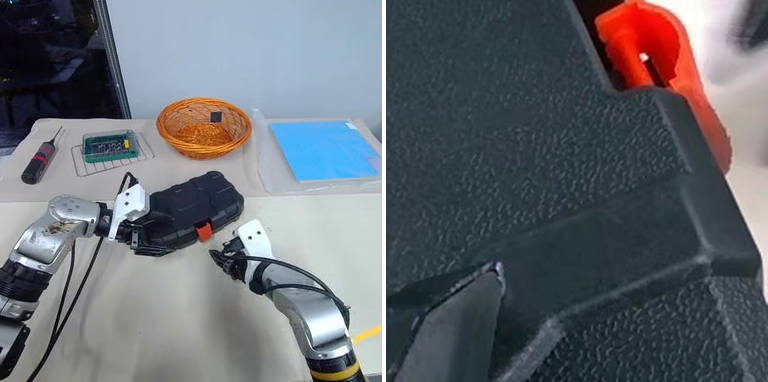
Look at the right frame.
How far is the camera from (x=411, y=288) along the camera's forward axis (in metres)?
0.090

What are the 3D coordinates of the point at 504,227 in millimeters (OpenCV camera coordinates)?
(-11, 6, 115)

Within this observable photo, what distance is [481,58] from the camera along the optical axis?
0.450ft

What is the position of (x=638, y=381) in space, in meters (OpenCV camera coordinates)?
(0.009, 0.027, 0.099)

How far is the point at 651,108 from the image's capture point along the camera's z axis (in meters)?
0.125

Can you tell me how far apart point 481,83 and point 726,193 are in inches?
1.93

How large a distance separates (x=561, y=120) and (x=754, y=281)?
0.144 ft

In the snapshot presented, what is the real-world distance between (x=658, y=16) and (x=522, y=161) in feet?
0.139

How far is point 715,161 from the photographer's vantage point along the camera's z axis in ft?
0.405

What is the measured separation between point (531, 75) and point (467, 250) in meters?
0.037

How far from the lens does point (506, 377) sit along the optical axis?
0.332ft

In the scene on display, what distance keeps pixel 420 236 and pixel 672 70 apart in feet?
0.190

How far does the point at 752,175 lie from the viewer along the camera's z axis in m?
0.172

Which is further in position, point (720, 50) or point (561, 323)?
point (720, 50)

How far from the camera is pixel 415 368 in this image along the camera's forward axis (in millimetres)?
74

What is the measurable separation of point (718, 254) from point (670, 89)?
0.122ft

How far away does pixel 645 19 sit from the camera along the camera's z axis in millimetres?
141

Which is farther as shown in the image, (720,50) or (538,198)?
(720,50)

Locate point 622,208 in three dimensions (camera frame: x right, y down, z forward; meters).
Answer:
(0.007, 0.003, 0.114)

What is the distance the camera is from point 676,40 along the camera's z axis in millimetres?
138

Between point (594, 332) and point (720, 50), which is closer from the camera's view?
point (594, 332)
